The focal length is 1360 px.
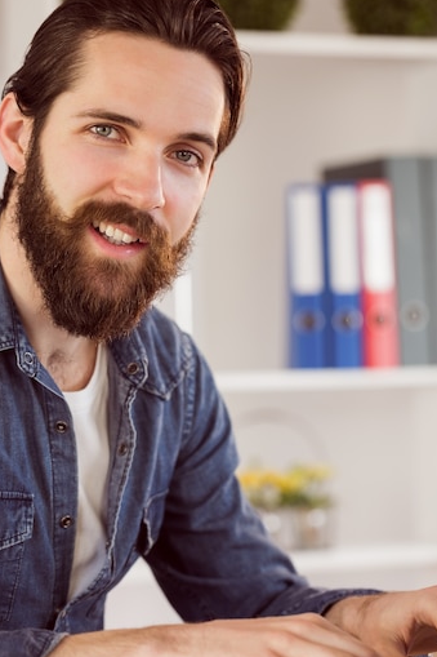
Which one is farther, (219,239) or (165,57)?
(219,239)

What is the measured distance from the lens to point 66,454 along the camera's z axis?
1521 mm

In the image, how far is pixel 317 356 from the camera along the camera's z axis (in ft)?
9.61

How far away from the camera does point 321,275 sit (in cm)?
289

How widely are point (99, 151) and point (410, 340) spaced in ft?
5.14

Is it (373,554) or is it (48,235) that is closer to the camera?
(48,235)

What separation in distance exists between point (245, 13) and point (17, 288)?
1523mm

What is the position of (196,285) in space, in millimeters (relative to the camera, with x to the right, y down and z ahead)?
(-51, -98, 3141)

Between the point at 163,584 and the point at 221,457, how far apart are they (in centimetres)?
18

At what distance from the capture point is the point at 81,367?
165 centimetres

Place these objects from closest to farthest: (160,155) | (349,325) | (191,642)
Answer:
(191,642) < (160,155) < (349,325)

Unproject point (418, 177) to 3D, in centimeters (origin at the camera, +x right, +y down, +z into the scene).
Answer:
(43, -33, 296)

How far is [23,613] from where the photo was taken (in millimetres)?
1508

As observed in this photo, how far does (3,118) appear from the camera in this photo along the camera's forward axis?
67.0 inches

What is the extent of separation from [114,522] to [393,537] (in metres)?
1.78

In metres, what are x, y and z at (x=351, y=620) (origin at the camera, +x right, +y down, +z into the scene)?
(0.14, 0.31, 1.42)

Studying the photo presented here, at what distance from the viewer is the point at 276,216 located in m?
3.19

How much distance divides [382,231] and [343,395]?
1.56 feet

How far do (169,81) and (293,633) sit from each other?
2.42 ft

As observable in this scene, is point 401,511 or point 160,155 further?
point 401,511

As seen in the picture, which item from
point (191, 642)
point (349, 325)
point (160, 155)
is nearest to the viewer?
point (191, 642)

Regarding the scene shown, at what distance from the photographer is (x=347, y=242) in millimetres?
2881

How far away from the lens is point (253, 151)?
3184mm
